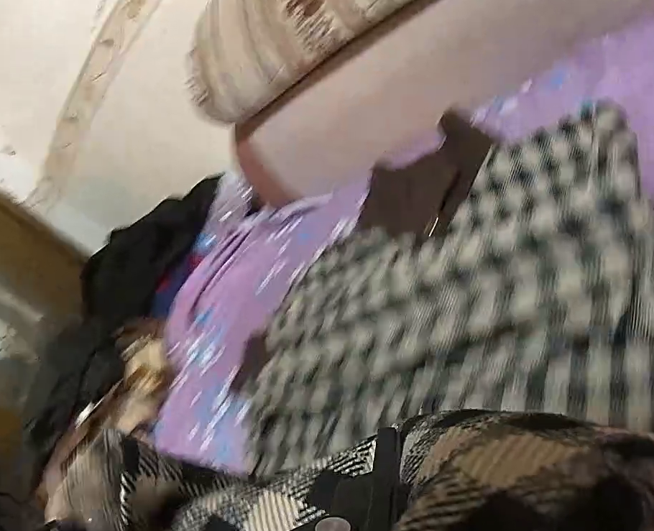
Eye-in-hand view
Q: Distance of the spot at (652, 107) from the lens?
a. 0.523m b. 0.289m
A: b
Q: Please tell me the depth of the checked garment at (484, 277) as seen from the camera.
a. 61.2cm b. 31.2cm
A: b
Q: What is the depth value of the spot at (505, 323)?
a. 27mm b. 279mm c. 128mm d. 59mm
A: b
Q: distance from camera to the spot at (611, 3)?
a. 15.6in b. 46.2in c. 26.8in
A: a
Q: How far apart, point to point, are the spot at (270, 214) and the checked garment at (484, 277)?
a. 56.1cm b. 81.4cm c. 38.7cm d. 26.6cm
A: a
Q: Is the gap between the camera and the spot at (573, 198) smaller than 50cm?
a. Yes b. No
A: a
